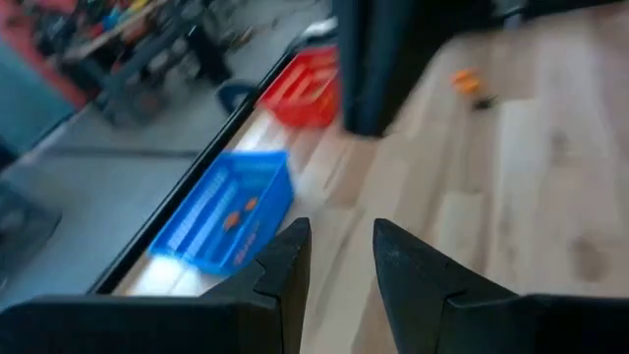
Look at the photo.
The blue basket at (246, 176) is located 33cm from the end effector's fingertips.
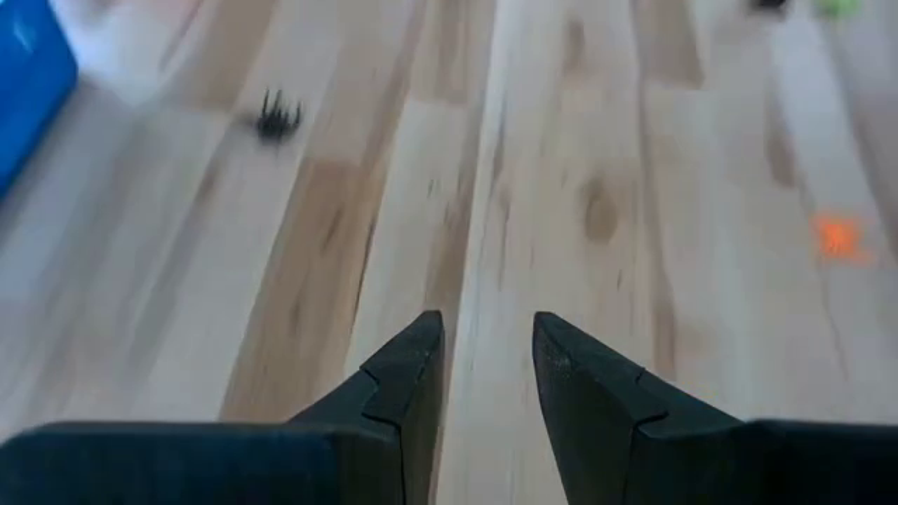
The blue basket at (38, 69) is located 25cm from the end effector's fingertips.
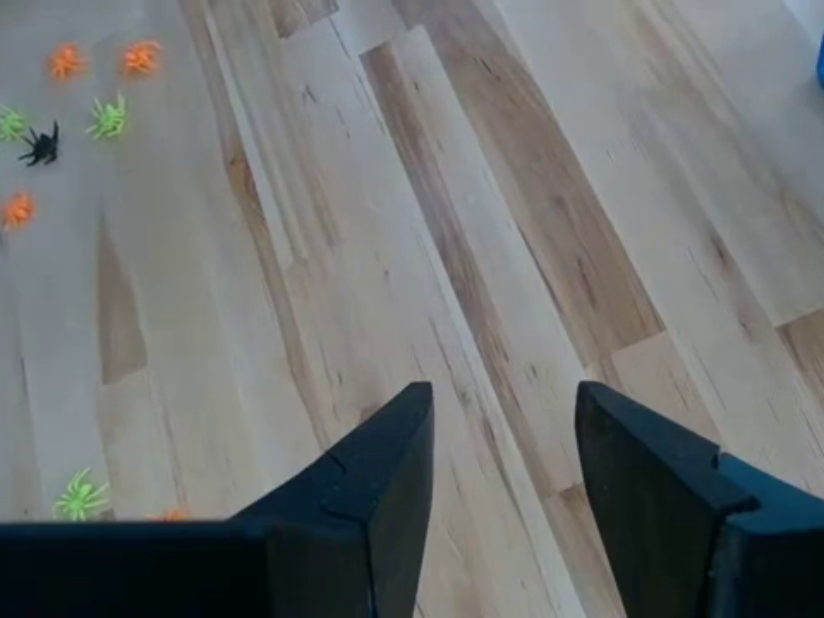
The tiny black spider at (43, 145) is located 43cm from the end effector's fingertips.
